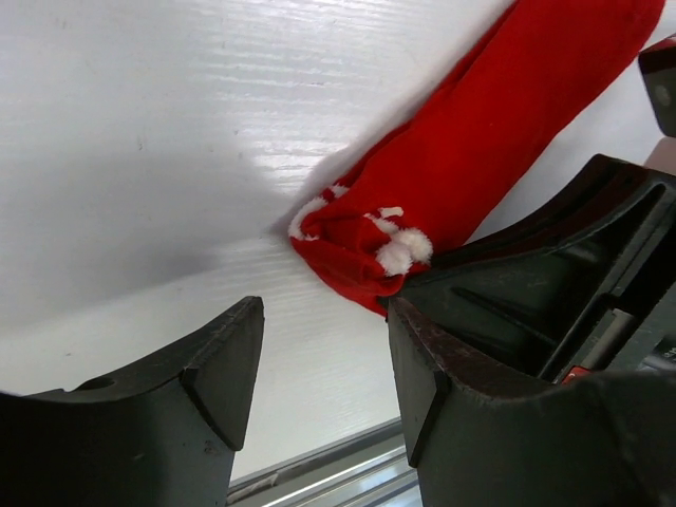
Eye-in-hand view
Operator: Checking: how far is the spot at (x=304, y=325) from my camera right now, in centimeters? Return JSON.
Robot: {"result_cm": 20.4}
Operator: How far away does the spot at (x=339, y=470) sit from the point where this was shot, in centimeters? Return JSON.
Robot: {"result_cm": 28.9}
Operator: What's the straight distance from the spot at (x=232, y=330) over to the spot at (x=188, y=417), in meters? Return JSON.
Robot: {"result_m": 0.035}
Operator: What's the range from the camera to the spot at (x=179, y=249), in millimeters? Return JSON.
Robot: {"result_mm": 153}
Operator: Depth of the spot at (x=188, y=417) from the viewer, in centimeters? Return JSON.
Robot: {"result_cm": 8.4}
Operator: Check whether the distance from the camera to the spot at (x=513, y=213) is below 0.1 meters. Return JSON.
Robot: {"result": false}
